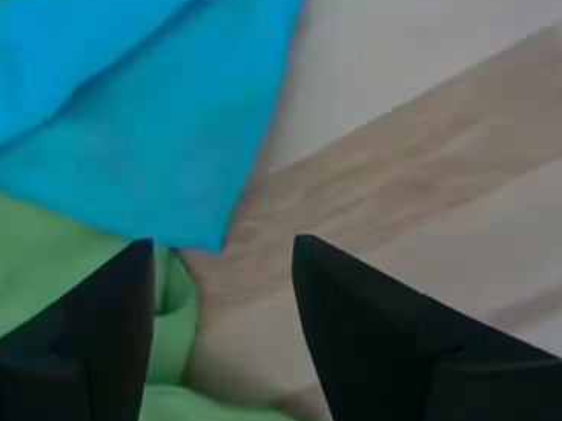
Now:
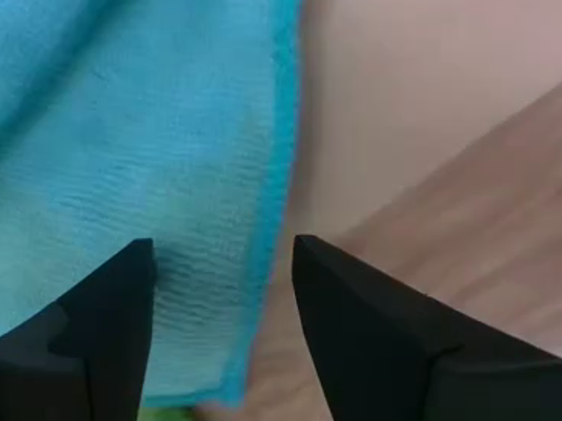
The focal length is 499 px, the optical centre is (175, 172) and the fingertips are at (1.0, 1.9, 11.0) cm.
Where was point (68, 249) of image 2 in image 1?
[133, 149]
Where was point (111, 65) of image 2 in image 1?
[181, 43]
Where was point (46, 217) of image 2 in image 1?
[123, 128]
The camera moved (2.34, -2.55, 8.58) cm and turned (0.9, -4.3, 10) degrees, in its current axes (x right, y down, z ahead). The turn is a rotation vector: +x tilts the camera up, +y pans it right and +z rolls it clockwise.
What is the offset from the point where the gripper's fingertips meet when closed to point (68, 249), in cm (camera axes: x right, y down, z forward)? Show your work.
Match in image 1: (133, 149)
Lens distortion: small
Without the rotation = (133, 149) rotated by (-0.9, 4.3, -10) degrees = (168, 161)
Shift in x = 168 − 68 = 100 px
Pixels from centre = 168 − 175 = -7 px
Depth = (focal length × move right − pixels from centre × move ahead) / shift = (499 × 2.34 − (-7) × 8.58) / 100 = (1167.66 − (-60.06)) / 100 = 1227.72 / 100 = 12.3 cm
Right of the camera = (x − centre x) × depth / focal length = (68 − 175) × 12.3 / 499 = -2.6 cm
Down from the camera = (y − centre y) × depth / focal length = (249 − 172) × 12.3 / 499 = 1.9 cm
From the fingertips = (right, down, depth) − fingertips = (-2.6, 1.9, 12.3) − (1.0, 1.9, 11.0) = (-3.6, 0.0, 1.3) cm
If I closed now, would that point be between the fingertips? maybe
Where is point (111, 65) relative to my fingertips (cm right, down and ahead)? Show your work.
Match in image 1: (181, 43)
Lens distortion: small
Without the rotation = (181, 43) rotated by (-0.9, 4.3, -10) degrees = (196, 49)
Shift in x = 196 − 111 = 85 px
Pixels from centre = 196 − 175 = 21 px
Depth = (focal length × move right − pixels from centre × move ahead) / shift = (499 × 2.34 − 21 × 8.58) / 85 = (1167.66 − 180.18) / 85 = 987.48 / 85 = 11.6 cm
Right of the camera = (x − centre x) × depth / focal length = (111 − 175) × 11.6 / 499 = -1.5 cm
Down from the camera = (y − centre y) × depth / focal length = (65 − 172) × 11.6 / 499 = -2.5 cm
From the fingertips = (right, down, depth) − fingertips = (-1.5, -2.5, 11.6) − (1.0, 1.9, 11.0) = (-2.5, -4.4, 0.6) cm
If I closed now, would that point be between the fingertips? no
